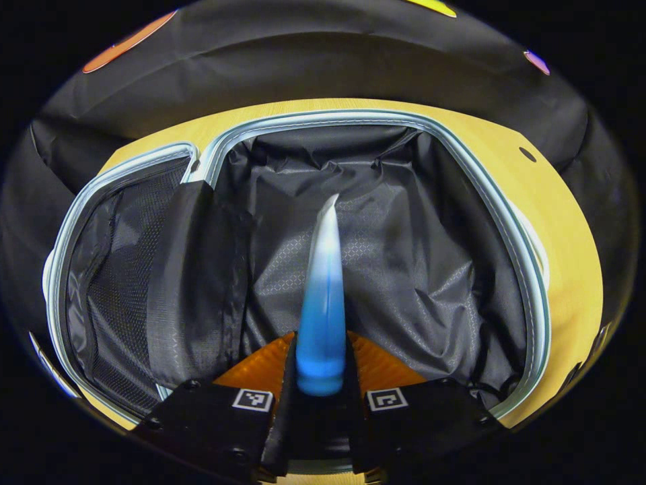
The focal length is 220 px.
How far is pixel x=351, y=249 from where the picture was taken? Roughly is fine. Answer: 20 centimeters
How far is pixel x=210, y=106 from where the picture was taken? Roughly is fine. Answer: 30 centimeters
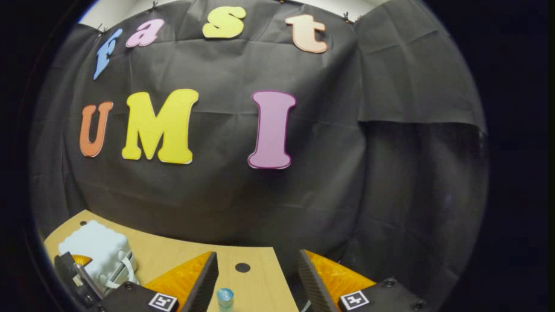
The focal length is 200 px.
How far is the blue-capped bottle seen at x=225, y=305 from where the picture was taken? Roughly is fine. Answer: 25 centimeters
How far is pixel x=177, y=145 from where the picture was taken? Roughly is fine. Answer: 64 centimeters
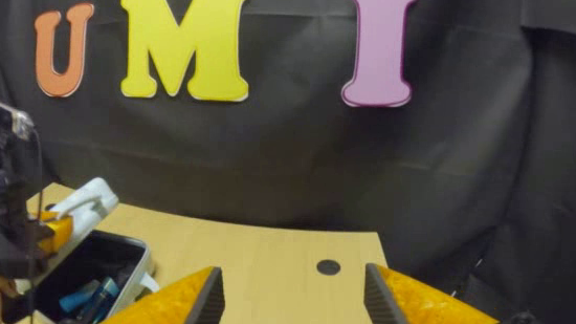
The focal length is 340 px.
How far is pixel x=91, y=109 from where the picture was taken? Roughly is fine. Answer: 82 centimeters
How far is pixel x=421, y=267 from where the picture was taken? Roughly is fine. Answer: 89 centimeters
